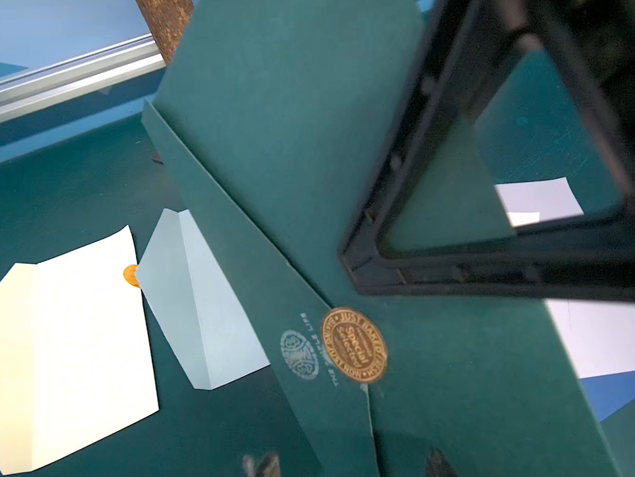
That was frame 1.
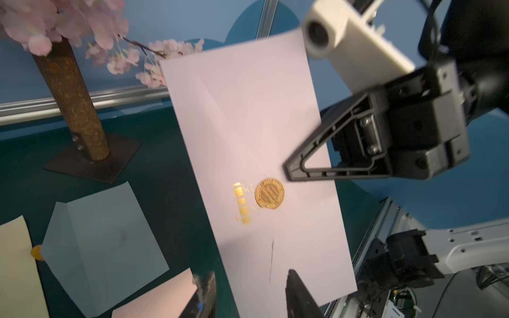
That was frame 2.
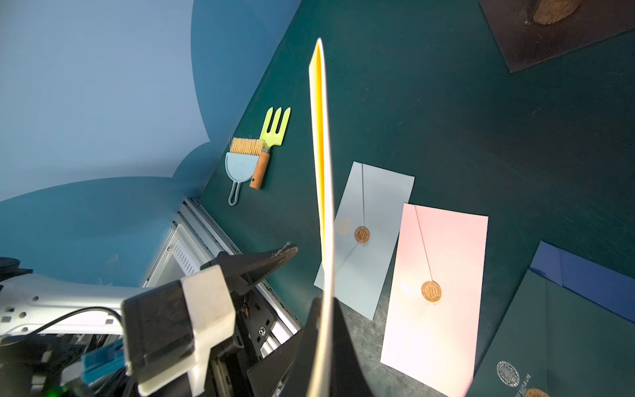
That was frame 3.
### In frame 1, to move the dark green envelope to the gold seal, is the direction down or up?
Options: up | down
down

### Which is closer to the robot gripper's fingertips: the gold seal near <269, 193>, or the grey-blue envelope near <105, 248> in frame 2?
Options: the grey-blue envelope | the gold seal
the gold seal

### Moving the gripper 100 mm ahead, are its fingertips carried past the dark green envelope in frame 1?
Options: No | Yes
Yes

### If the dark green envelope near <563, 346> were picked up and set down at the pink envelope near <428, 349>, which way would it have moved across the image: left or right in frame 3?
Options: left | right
left

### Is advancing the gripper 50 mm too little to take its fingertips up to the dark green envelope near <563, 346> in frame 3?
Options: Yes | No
Yes

